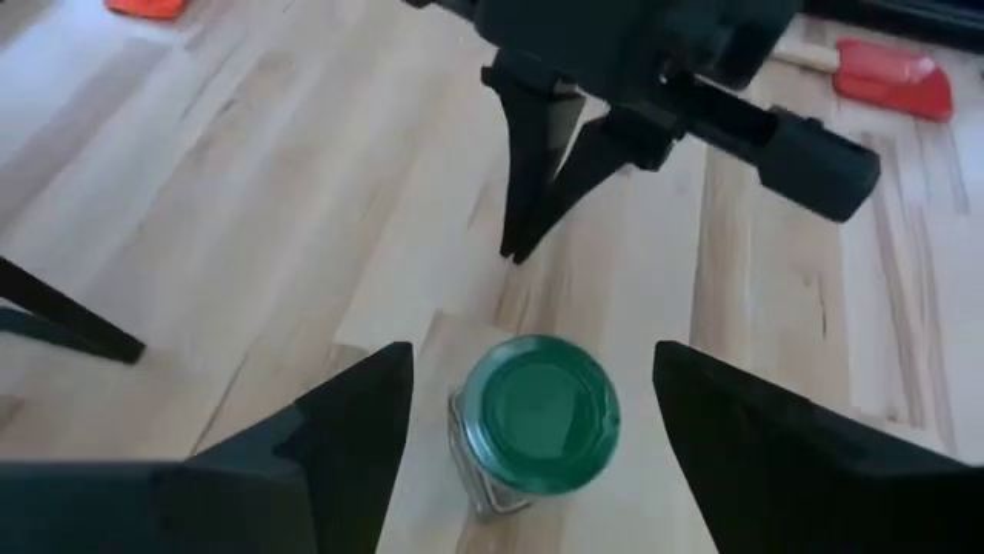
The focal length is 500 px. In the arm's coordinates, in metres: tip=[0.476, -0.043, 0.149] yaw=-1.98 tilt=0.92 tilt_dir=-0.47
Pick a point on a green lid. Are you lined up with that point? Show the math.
Green lid: pixel (538, 399)
Where the gripper would land if lowered vertically: (522, 415)
Error right in the image: about 0.005 m
Error up in the image: about 0.004 m
Image right, in the arm's axes = (cos(yaw), sin(yaw)) = (cos(-1.98), sin(-1.98)) = (-0.398, -0.917)
Image up, in the arm's axes = (-sin(yaw), cos(yaw)) = (0.917, -0.398)
Move = error right * image right + error up * image up = 0.005 * (-0.398, -0.917) + 0.004 * (0.917, -0.398) = (0.002, -0.006) m
Target = tip + move = (0.476, -0.043) + (0.002, -0.006) = (0.478, -0.049) m
Length of the move = sqrt(0.002^2 + (-0.006)^2) = 0.006 m
Lined up (within 0.02 m)? 0.006 < 0.02, so yes
